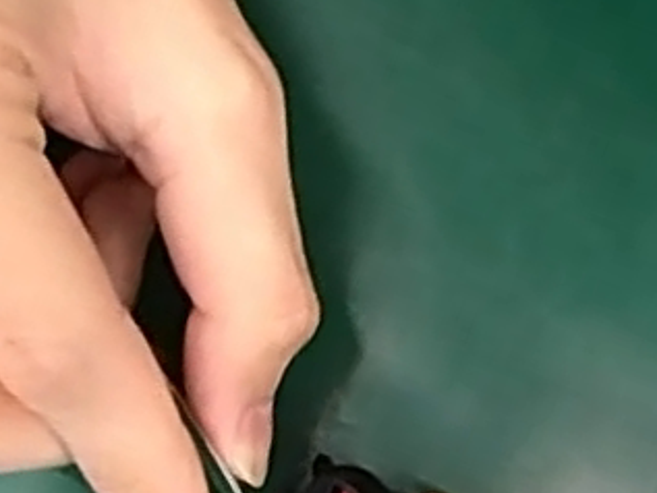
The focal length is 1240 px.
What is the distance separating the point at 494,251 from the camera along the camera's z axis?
0.247 metres

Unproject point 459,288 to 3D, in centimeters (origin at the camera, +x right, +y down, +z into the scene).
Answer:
(2.6, 0.9, 24.6)

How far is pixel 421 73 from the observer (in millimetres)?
255

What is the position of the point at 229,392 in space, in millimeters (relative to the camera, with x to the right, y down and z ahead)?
(-16, 24, 207)

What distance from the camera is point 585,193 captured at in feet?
0.809

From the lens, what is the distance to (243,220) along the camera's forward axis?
204 millimetres

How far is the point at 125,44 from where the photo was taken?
0.198 metres

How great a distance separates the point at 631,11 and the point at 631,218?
0.044m

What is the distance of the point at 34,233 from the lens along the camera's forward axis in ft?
0.586

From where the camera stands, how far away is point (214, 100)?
0.668ft

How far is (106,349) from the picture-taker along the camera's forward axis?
7.30 inches

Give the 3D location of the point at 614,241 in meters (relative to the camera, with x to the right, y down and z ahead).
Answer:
(0.057, -0.001, 0.243)

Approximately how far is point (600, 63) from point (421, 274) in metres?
0.057

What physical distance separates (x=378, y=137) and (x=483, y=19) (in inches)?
1.31

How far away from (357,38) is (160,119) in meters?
0.071

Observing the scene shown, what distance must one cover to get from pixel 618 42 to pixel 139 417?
0.413ft

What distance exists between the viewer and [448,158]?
0.250 m
